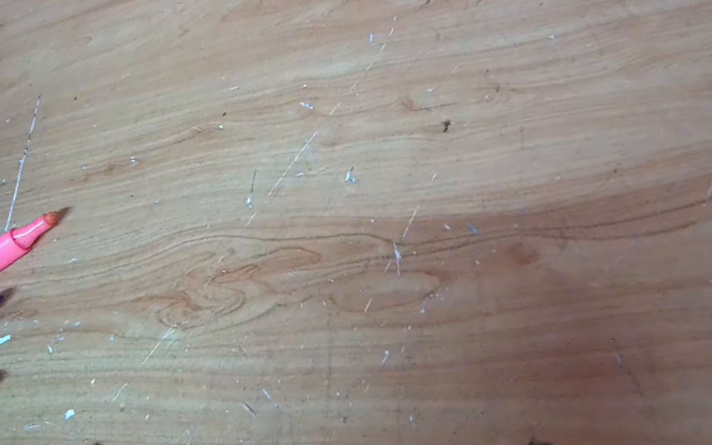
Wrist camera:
Input: From the camera, how far is the point at (488, 240)? Report lengths in cm.
Output: 20 centimeters
Input: How do the point at (99, 60) and the point at (576, 48) compare, which is closer to the camera?
Output: the point at (576, 48)
Input: Find the real distance, not the image one, between the point at (488, 240) and the point at (412, 78). Report lengths in cm.
Output: 9 centimeters
Input: Along the viewing direction, how far away is the point at (107, 403)? Report lengths in cm.
Output: 23 centimeters
Input: Find the distance between the point at (412, 78) and the camera. Report lengths in cm.
Output: 24 centimeters
